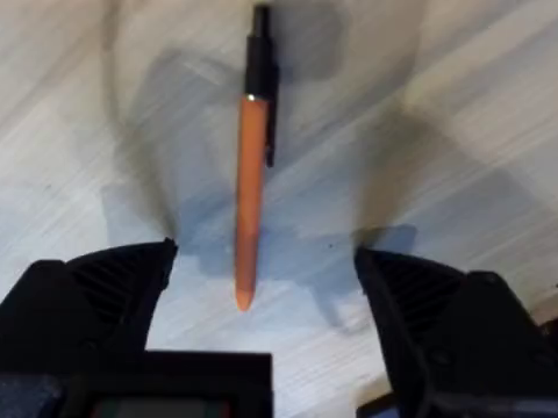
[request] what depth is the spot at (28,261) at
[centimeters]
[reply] ~22.3 centimetres
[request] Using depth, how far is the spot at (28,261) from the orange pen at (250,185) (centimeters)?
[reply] ~13.3 centimetres
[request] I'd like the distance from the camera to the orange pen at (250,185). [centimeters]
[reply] ~18.7 centimetres
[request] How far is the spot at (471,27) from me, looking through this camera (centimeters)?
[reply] ~16.3 centimetres
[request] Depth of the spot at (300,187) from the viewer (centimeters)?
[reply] ~20.0 centimetres
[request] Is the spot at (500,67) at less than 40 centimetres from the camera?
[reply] yes
